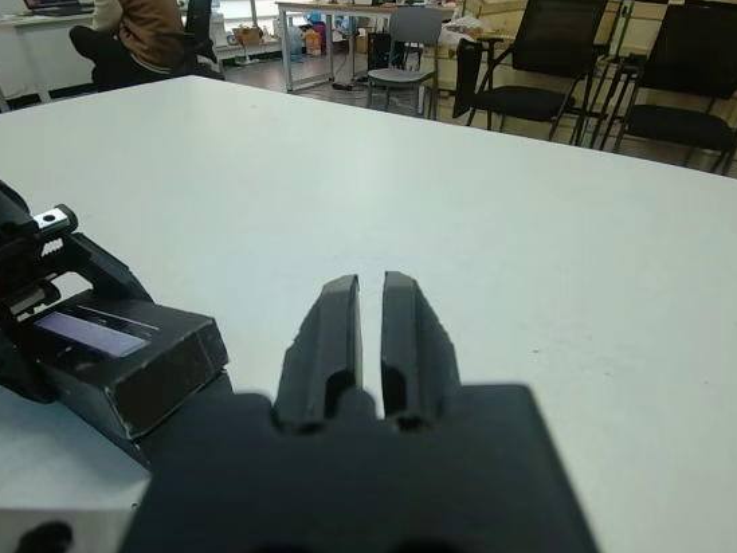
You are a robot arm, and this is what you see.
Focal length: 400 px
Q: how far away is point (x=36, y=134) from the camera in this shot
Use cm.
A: 55 cm.
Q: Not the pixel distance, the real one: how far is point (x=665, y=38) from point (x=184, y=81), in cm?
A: 220 cm.
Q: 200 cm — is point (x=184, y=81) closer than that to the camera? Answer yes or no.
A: Yes.
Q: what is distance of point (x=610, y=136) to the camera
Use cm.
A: 224 cm.
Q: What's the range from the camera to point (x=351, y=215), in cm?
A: 37 cm.
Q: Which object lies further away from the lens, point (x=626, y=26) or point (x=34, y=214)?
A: Point (x=626, y=26).
